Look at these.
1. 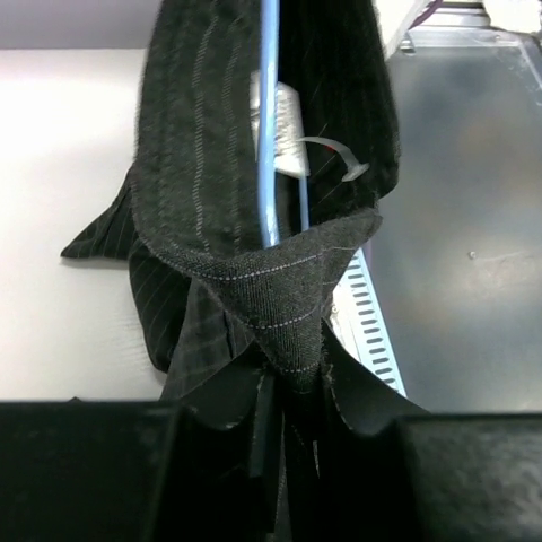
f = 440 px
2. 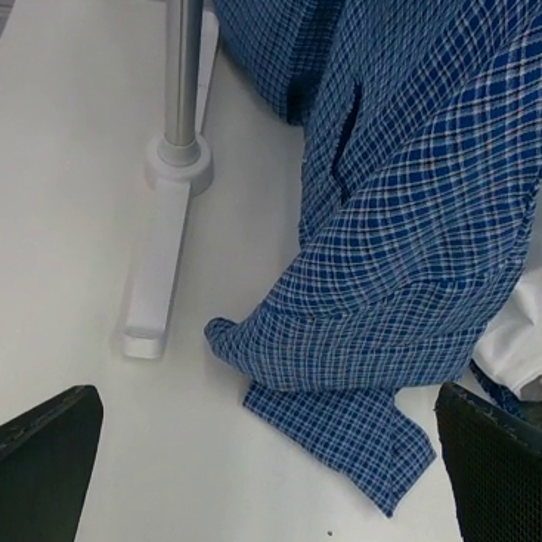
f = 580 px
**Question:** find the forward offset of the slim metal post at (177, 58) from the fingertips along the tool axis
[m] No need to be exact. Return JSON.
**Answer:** {"result_m": 0.31}

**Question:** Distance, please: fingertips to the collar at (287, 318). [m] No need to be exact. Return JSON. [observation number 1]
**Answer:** {"result_m": 0.06}

